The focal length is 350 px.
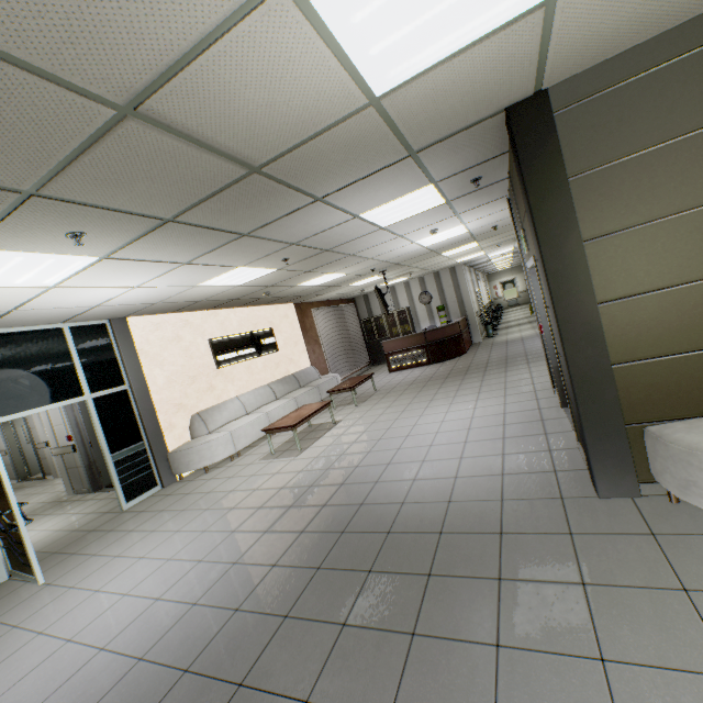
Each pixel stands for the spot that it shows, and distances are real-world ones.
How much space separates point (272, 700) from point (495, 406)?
16.5 feet

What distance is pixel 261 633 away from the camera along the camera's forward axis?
2539 millimetres

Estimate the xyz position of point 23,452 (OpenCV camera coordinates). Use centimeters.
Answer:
(-1095, 336, 1173)

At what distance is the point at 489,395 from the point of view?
6727 millimetres

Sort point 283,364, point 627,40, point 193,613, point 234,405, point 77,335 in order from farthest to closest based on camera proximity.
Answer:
point 283,364 > point 234,405 > point 77,335 > point 193,613 > point 627,40

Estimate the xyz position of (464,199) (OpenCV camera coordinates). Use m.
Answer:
(1.61, -2.18, 5.03)

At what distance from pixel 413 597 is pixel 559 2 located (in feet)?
12.1

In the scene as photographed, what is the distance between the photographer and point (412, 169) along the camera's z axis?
347 centimetres

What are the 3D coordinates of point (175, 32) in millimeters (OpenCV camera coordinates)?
(-716, -1296, 1428)

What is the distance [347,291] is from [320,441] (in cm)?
725

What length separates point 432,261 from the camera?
36.5 ft

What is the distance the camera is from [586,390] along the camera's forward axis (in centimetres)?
288

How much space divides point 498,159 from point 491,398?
4138 mm

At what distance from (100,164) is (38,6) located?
100 centimetres

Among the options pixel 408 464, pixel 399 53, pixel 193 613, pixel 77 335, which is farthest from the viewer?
pixel 77 335

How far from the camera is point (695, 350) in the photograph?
2582mm

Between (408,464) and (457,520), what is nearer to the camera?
(457,520)

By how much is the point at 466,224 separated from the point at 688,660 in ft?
21.4

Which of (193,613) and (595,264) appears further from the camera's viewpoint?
(193,613)

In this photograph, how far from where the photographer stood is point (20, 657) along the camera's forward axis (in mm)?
3000

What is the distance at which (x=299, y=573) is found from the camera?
308 cm

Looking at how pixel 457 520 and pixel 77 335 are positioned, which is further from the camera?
pixel 77 335

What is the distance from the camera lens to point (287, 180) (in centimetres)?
297
